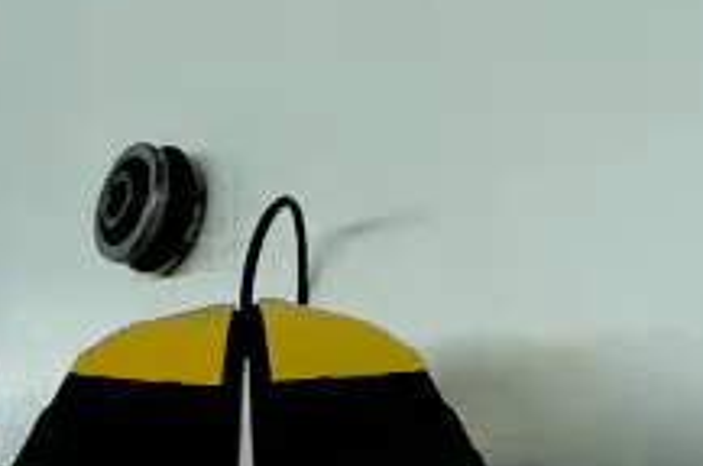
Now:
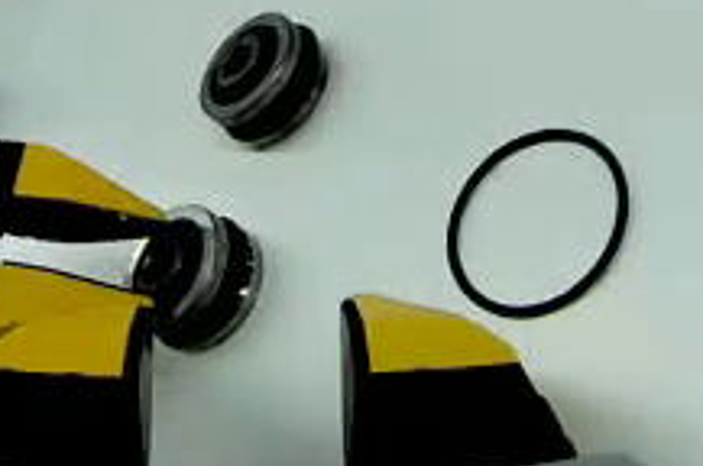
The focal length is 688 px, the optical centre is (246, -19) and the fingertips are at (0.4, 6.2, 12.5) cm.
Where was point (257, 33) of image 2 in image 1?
[128, 167]
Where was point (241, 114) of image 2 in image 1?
[134, 249]
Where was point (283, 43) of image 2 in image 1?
[152, 170]
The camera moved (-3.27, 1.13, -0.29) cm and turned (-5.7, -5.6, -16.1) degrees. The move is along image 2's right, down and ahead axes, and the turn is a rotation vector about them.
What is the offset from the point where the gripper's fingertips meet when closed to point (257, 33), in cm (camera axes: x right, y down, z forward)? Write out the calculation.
Same point in image 1: (128, 167)
Lens distortion: small
With the camera's turn undone = (128, 167) rotated by (5.7, 5.6, 16.1) degrees = (161, 65)
Disparity in x = 161 - 257 = -96 px
Pixels from centre = 161 - 246 = -85 px
Depth = (focal length * move right - pixels from centre * move ahead) / disparity = (688 * (-3.27) - (-85) * (-0.29)) / (-96) = (-2249.76 - 24.65) / (-96) = -2274.41 / (-96) = 23.7 cm
Right of the camera = (x - centre x) * depth / focal length = (257 - 246) * 23.7 / 688 = 0.4 cm
Down from the camera = (y - centre y) * depth / focal length = (33 - (-19)) * 23.7 / 688 = 1.8 cm
From the fingertips = (right, down, depth) - fingertips = (0.4, 1.8, 23.7) - (0.4, 6.2, 12.5) = (0.0, -4.4, 11.2) cm
Would the fingertips close on that exact spot? no
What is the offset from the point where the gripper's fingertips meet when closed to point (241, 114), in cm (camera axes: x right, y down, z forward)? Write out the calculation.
Same point in image 1: (134, 249)
Lens distortion: too large to triangulate
Depth ~ 21.2 cm
Right of the camera = (x - centre x) * depth / focal length = (241 - 246) * 21.2 / 688 = -0.2 cm
Down from the camera = (y - centre y) * depth / focal length = (114 - (-19)) * 21.2 / 688 = 4.1 cm
From the fingertips = (right, down, depth) - fingertips = (-0.2, 4.1, 21.2) - (0.4, 6.2, 12.5) = (-0.6, -2.1, 8.7) cm
Would the fingertips close on that exact spot? no
